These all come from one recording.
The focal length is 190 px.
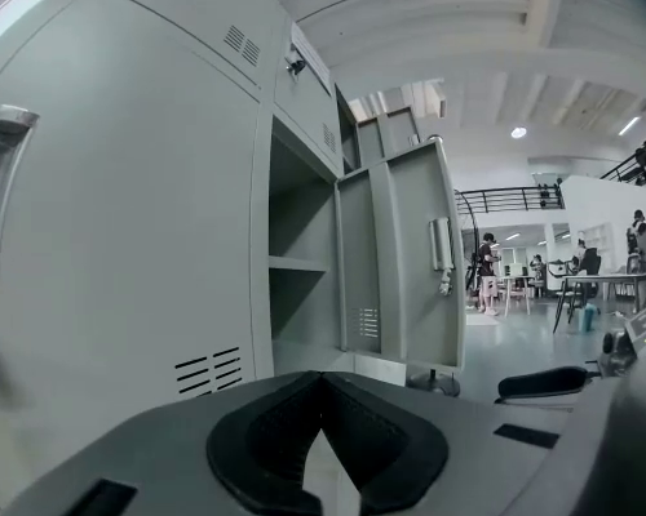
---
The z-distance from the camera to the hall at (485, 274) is 347.3 cm.
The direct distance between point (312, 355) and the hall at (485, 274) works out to 461.0 cm.
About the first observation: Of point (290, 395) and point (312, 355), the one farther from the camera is point (312, 355).
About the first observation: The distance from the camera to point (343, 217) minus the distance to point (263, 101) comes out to 22.8 cm.
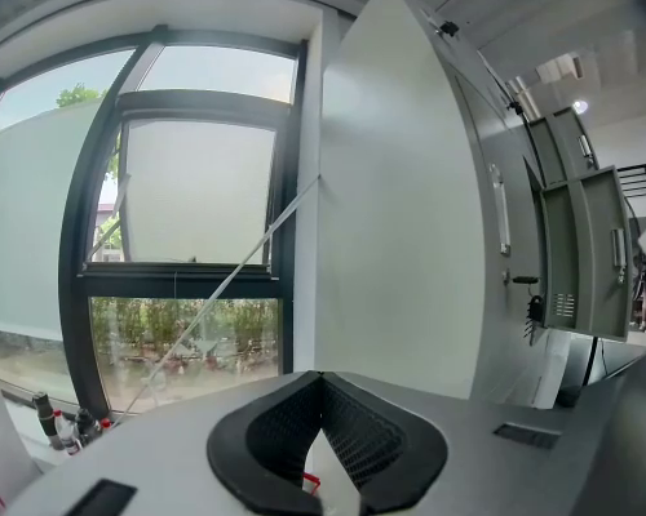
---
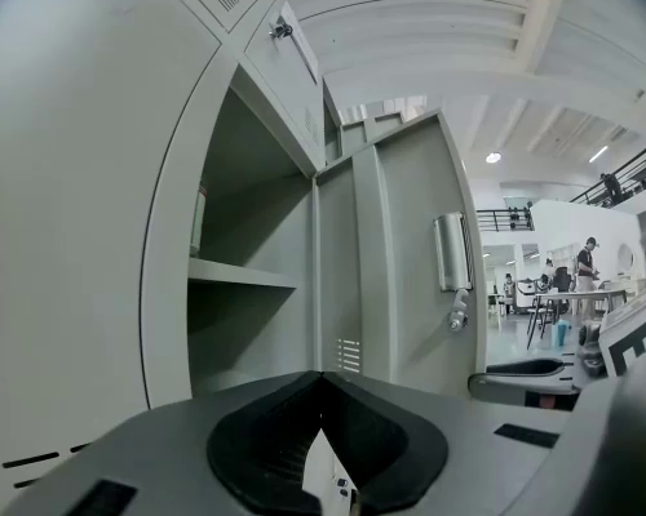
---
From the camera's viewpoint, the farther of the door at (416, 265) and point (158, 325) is the door at (416, 265).
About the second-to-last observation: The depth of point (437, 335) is 18.3 cm.
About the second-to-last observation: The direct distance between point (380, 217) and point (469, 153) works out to 15.3 cm.
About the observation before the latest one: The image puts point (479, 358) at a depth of 14.2 cm.
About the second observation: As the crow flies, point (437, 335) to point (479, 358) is 5.0 cm.
